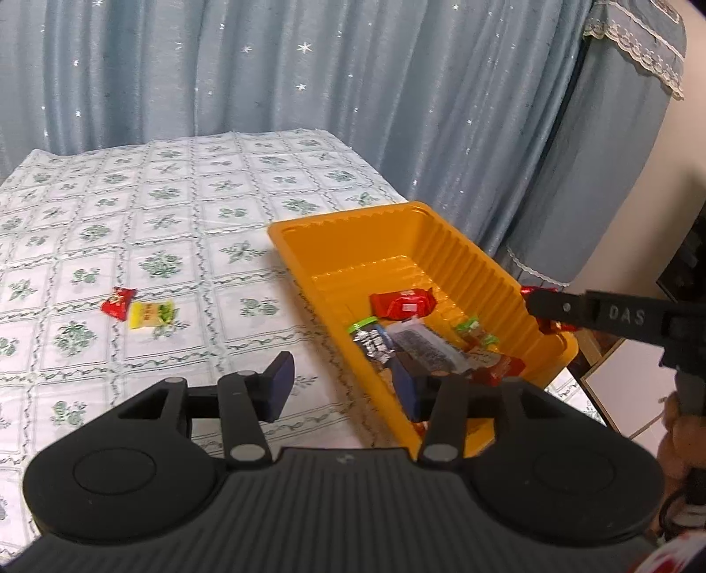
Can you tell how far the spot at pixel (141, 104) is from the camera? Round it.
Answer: 57 centimeters
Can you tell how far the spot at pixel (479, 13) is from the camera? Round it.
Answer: 70 centimeters
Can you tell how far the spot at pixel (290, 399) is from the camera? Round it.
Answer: 26 centimeters
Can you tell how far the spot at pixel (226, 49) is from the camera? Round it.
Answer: 58 centimeters
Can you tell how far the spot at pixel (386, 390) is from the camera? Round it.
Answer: 21 centimeters
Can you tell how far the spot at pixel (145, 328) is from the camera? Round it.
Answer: 28 centimeters
